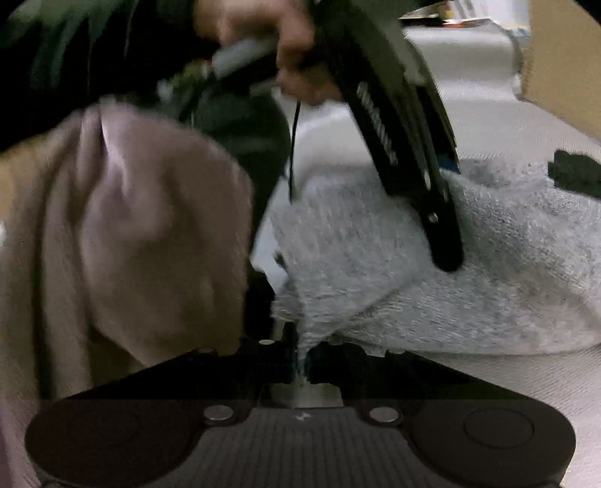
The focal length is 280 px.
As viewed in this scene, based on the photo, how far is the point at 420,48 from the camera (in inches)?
17.42

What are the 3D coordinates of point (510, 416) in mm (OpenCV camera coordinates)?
(49, 37, 45)

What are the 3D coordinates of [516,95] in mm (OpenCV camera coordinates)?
(529, -415, 447)

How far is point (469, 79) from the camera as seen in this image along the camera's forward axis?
46.8 centimetres

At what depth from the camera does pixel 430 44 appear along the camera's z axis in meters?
0.428

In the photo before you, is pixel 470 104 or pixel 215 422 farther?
pixel 470 104

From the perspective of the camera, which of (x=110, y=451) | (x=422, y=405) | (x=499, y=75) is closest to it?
(x=110, y=451)

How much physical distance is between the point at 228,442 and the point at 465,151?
41.2 cm

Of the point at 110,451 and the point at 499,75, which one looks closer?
the point at 110,451

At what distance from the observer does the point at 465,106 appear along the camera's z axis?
0.441m

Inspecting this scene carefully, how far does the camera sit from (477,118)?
1.269 feet

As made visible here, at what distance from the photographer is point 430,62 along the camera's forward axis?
18.17 inches

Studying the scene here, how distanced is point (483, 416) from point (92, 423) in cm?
9.0

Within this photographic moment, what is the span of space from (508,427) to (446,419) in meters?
0.016

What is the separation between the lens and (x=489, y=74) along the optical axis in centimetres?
44.3

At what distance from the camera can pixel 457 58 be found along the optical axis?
1.438 feet

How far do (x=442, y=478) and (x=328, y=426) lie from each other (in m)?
0.027

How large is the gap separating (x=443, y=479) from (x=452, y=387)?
0.033 metres

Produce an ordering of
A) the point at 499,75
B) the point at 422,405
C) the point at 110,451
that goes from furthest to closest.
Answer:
the point at 499,75 → the point at 422,405 → the point at 110,451

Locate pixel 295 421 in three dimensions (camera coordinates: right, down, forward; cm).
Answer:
(-0.2, 3.5, 5.4)

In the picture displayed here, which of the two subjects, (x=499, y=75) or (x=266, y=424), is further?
(x=499, y=75)

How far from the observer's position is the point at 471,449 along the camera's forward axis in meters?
0.040
